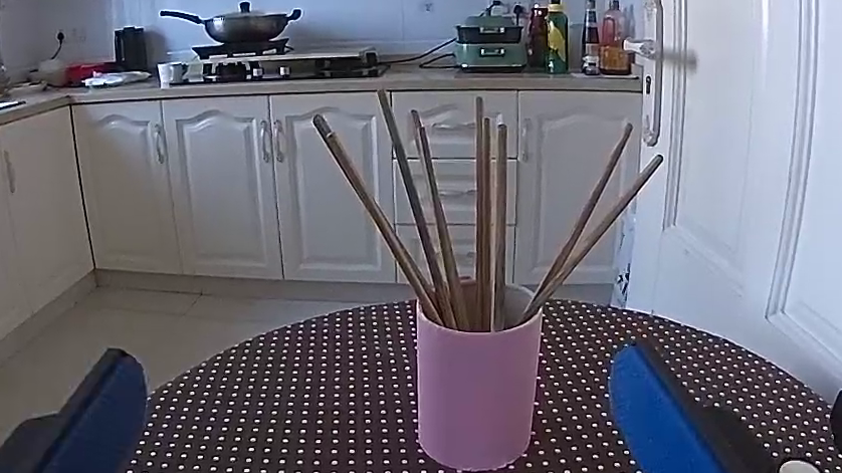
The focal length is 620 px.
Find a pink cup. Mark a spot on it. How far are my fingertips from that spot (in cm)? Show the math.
Where the fingertips would meet: at (378, 341), depth ≈ 13.1 cm
Pink cup: at (476, 378), depth ≈ 35.2 cm
Ahead = object depth − fingertip depth = 35.2 − 13.1 = 22.1 cm
Right of the fingertips ≈ 5.8 cm
Down from the fingertips ≈ 8.3 cm
Straight-line distance = √(ahead² + right² + down²) = √(22.1² + 5.8² + 8.3²) = 24.3 cm
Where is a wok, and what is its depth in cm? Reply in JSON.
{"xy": [231, 29], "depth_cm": 214.3}
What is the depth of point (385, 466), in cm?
37.9
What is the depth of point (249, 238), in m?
2.111
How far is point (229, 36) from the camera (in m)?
2.159
